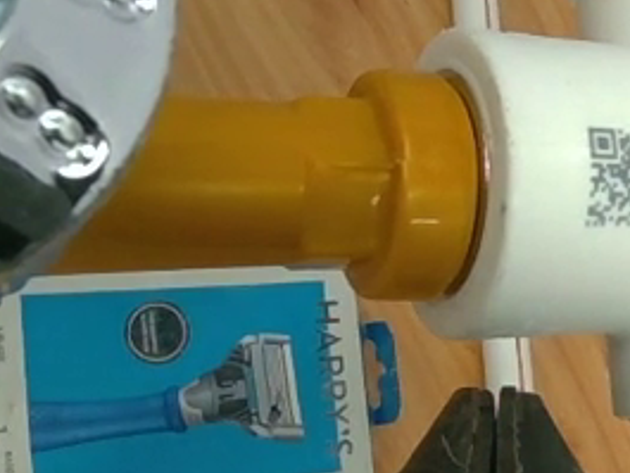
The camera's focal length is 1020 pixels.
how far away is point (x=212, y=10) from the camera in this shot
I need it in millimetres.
529
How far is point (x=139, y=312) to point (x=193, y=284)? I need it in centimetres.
2.7
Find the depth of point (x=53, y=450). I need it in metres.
0.435
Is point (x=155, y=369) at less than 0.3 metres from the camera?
No.
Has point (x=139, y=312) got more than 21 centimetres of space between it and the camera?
Yes.
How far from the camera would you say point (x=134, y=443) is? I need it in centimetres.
44.8
